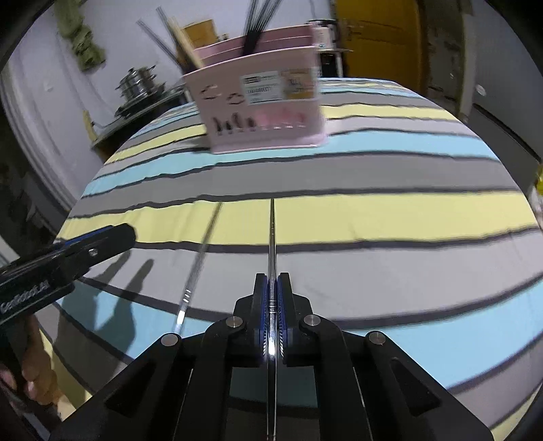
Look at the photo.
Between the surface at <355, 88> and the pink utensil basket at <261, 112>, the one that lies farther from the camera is the surface at <355, 88>.
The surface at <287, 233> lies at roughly 14.7 cm from the camera.
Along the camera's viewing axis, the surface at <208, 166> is 22.5 cm out.
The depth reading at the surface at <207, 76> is 16.6 cm.
